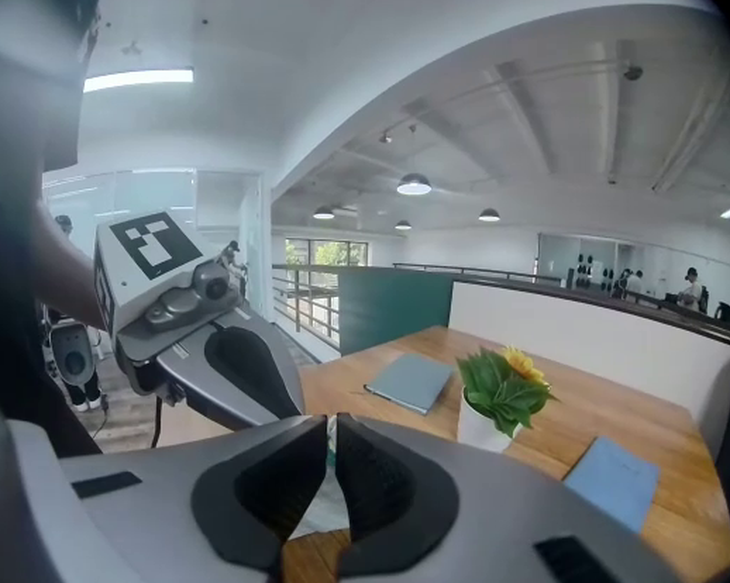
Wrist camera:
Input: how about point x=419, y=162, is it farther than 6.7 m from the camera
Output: No.
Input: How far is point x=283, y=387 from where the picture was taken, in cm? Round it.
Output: 13 cm.
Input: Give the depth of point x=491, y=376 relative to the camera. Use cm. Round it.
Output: 29 cm.
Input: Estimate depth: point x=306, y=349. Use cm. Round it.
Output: 220 cm.
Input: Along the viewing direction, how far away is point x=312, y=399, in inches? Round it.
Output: 16 in.
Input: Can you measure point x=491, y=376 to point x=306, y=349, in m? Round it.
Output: 2.14 m.
